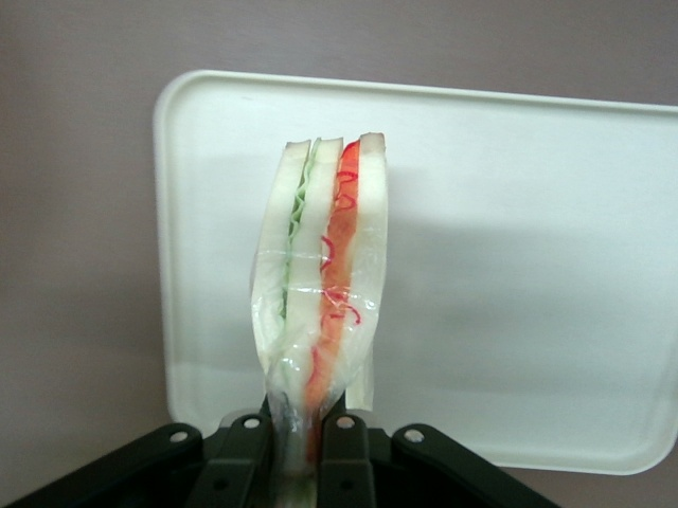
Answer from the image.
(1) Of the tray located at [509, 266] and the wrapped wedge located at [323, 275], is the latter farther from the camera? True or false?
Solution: false
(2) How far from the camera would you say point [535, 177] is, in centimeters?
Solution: approx. 26.9 cm
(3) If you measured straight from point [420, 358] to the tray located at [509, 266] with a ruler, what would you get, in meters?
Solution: approx. 0.092 m
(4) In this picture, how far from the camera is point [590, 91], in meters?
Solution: approx. 0.255 m
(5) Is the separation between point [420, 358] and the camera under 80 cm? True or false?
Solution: true
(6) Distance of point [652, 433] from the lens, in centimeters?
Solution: approx. 32.0 cm
